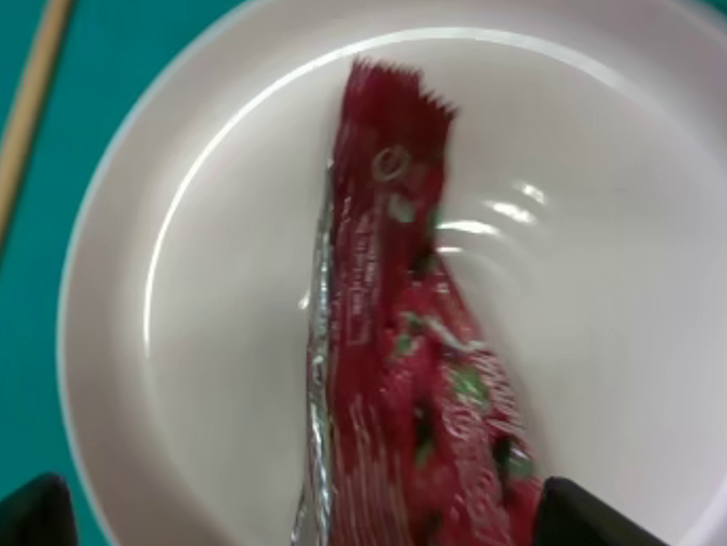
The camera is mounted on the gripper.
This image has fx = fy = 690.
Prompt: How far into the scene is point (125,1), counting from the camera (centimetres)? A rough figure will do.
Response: 18 cm.

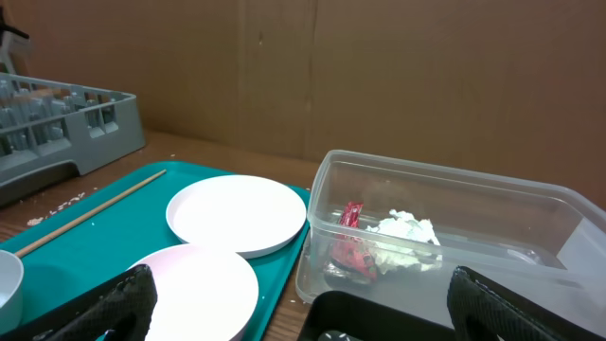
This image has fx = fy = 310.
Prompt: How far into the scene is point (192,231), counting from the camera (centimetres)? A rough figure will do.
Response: 39 cm.

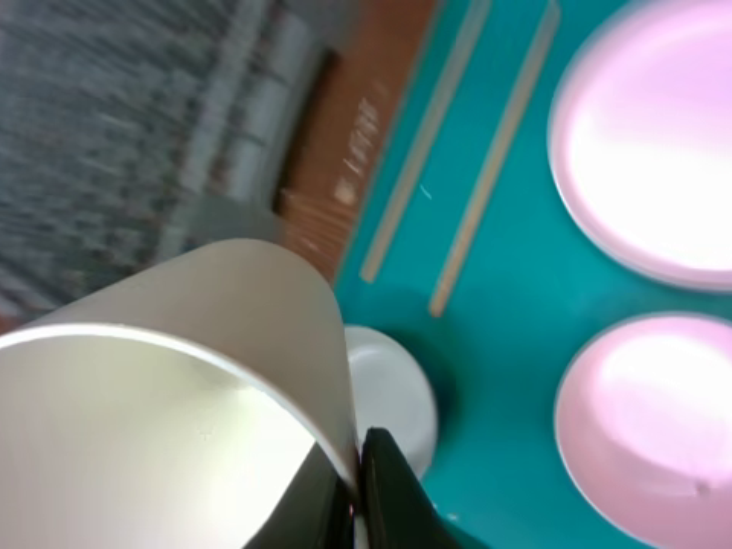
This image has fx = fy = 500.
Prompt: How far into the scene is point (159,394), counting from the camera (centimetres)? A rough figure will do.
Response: 14 cm.

